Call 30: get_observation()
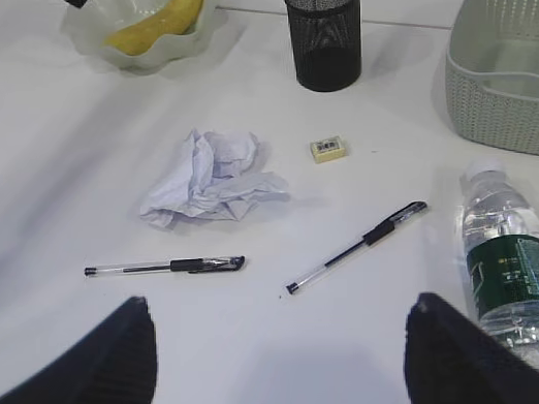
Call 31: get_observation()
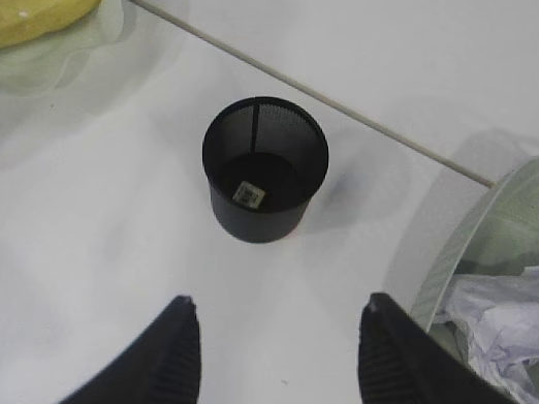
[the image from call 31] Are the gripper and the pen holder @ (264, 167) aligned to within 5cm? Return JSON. {"value": false}
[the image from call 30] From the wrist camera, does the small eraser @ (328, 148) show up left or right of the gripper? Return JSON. {"value": "right"}
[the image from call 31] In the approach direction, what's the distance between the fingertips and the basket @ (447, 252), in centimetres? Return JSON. {"value_cm": 21.5}
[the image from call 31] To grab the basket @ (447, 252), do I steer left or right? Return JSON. {"value": "right"}
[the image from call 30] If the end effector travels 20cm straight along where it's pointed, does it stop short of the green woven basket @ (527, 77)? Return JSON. {"value": true}
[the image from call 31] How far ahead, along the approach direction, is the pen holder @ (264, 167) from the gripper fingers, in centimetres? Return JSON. {"value_cm": 30.3}
